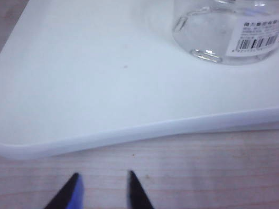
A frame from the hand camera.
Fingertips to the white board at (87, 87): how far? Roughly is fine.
about 11 cm
